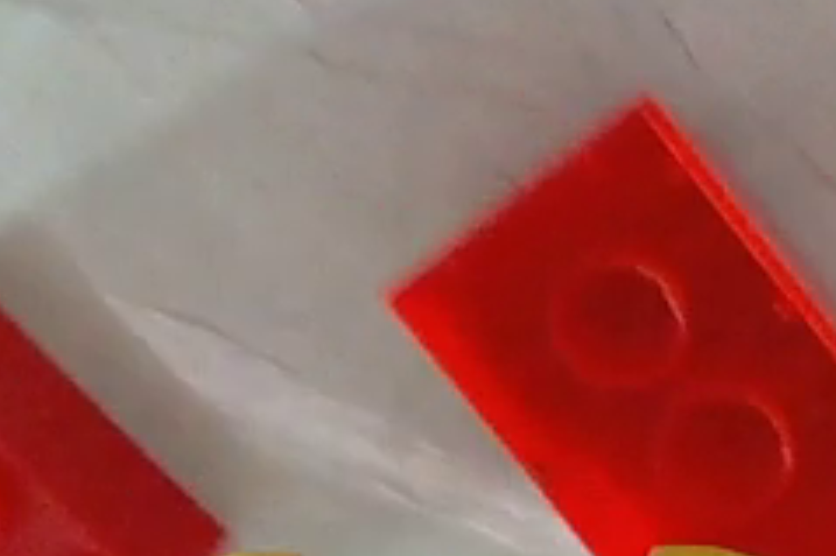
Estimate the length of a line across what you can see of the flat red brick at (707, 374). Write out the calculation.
True size ≈ 3.1 cm
Endpoints: (550, 501), (806, 295)
Size in the image = √((806 - 550)² + (501 - 295)²) = 329 px
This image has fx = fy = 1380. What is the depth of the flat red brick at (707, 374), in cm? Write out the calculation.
Distance from the camera = focal length · true size / size in the image = 1380 · 3.1 / 329 = 13.0 cm
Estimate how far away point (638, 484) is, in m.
0.130
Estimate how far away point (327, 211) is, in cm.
15.4
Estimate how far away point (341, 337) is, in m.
0.156
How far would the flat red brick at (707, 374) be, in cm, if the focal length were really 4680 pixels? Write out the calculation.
Distance from the camera = focal length · true size / size in the image = 4680 · 3.1 / 329 = 44.1 cm
